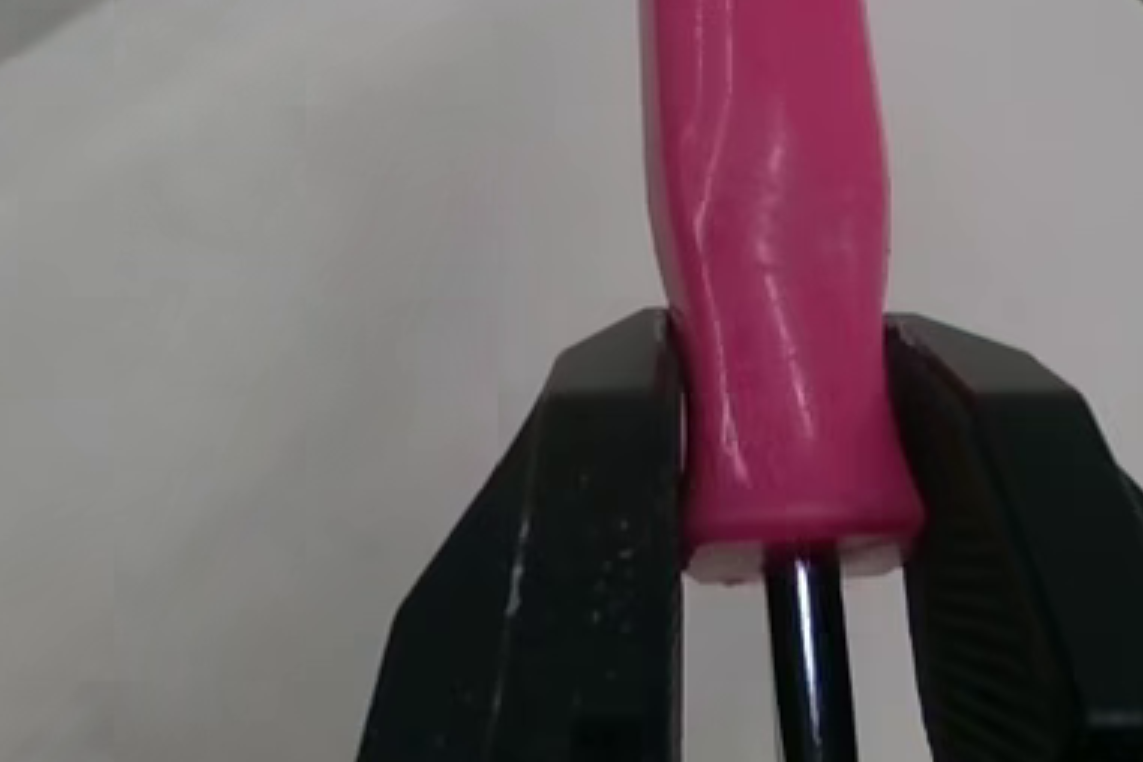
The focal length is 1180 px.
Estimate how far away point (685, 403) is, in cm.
9.2
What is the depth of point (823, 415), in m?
0.088
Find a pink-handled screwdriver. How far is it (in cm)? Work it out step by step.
Position in the image: (760, 85)
Opposite edges: (679, 340), (879, 320)
Size in pixels = √((879 - 679)² + (340 - 320)²) = 201 px
Real size ≈ 1.6 cm
Distance = focal length · real size / size in pixels = 1180 · 1.6 / 201 = 9.4 cm
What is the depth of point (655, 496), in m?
0.070
